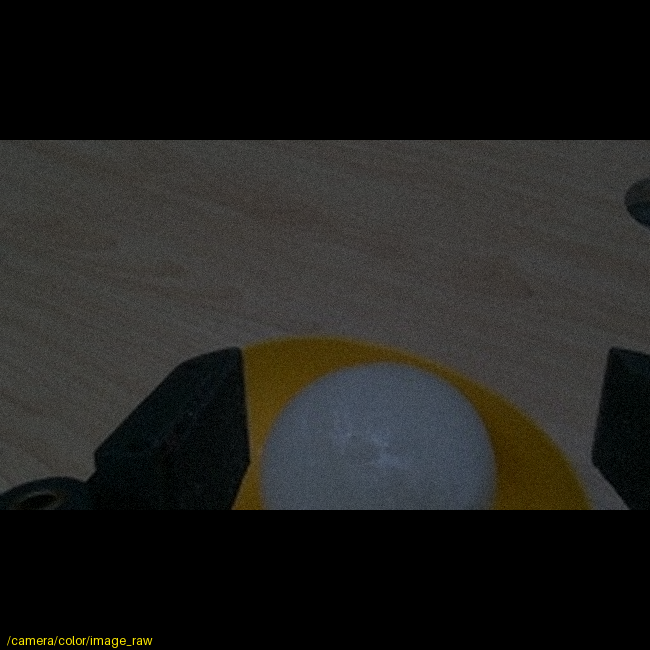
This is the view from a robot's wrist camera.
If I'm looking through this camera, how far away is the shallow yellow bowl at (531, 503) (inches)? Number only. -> 5.9
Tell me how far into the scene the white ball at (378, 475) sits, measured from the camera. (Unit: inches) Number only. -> 5.5
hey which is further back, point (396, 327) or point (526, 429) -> point (396, 327)
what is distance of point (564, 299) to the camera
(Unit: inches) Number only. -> 9.7
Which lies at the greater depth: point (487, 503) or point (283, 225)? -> point (283, 225)
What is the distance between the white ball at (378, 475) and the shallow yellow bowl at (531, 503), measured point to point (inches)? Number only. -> 1.9
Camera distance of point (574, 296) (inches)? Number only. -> 9.7
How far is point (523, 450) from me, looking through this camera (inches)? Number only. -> 6.0
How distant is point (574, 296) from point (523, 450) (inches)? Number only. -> 4.8
